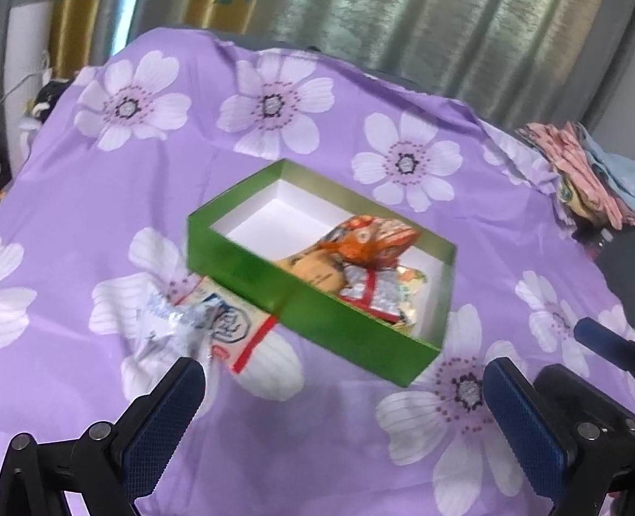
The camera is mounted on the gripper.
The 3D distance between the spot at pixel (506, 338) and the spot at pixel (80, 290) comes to 529 mm.
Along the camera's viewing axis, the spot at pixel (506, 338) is 408 mm out.
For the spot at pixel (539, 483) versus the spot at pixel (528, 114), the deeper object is the spot at pixel (528, 114).
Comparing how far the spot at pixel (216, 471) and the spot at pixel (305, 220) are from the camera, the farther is the spot at pixel (305, 220).
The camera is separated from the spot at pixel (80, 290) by 272 mm.
